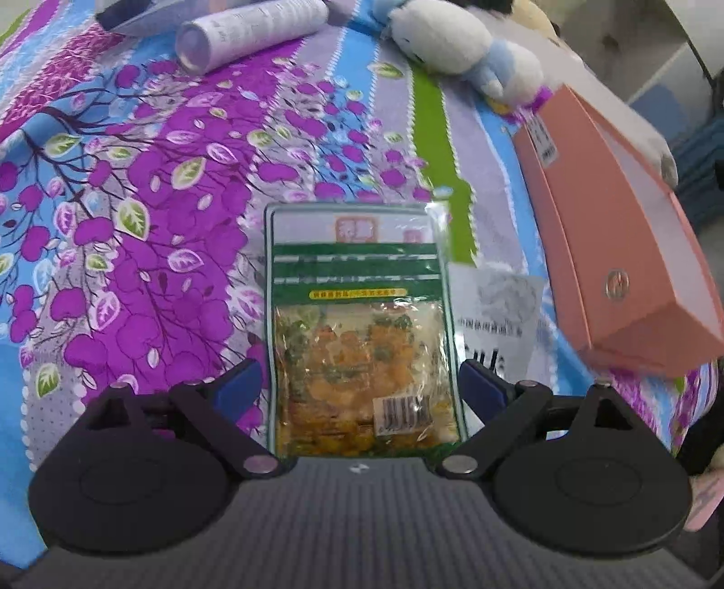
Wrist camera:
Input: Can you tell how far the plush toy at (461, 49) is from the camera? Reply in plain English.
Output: The camera is separated from the plush toy at (461, 49) by 13.1 inches.
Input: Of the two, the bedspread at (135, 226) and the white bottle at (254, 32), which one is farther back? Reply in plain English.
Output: Depth comparison of the bedspread at (135, 226) and the white bottle at (254, 32): the farther is the white bottle.
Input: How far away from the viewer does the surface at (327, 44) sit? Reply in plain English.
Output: The z-distance from the camera to the surface at (327, 44) is 13.4 inches.
